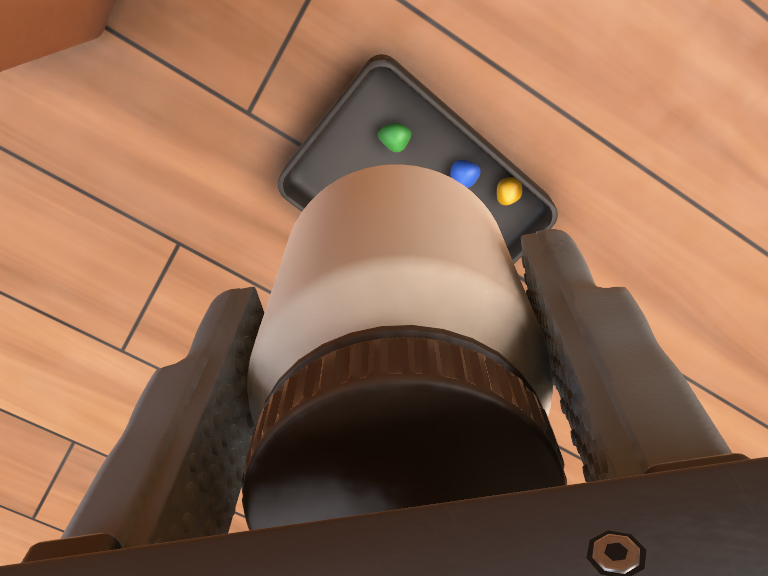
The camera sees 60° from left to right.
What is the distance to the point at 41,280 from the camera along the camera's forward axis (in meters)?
0.401

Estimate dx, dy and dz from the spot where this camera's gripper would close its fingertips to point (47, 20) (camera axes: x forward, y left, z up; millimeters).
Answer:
(107, 135, 108)

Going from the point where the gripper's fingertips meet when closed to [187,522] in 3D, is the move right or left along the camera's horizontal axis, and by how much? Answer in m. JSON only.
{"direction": "left", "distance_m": 0.031}

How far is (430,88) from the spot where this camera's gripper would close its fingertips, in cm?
22.0

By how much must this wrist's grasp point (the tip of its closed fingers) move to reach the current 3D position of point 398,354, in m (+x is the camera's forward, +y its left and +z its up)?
(-0.055, 0.000, -0.008)

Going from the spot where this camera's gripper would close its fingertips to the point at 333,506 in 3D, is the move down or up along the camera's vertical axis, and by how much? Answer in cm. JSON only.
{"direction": "down", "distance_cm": 3.2}

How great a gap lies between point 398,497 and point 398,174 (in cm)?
8.2

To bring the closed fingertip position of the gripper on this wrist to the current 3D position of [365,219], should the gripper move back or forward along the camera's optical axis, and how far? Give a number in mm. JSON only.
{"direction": "back", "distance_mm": 19}

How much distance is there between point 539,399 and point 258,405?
0.052 metres

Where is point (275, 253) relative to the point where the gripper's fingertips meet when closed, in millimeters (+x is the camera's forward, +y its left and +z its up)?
(237, 66, 23)

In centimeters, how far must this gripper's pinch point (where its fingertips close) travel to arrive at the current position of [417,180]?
2.8

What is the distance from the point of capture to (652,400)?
8.9 centimetres

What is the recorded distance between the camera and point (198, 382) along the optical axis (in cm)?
12.0

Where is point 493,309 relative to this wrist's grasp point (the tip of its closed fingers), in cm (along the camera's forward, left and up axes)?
(-3.8, -1.7, -0.1)

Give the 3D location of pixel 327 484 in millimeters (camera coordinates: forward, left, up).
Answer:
(100, 9, -30)

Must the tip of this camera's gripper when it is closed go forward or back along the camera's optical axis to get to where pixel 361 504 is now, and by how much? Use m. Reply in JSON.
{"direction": "back", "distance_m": 0.050}

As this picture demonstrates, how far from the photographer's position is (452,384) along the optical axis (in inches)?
3.63

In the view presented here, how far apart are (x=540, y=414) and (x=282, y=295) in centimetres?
5.2

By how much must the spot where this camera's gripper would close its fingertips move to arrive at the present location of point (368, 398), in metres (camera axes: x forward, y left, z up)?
(-0.060, 0.004, -0.013)

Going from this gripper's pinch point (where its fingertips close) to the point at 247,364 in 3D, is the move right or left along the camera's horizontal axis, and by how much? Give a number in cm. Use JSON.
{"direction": "left", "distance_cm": 3.0}
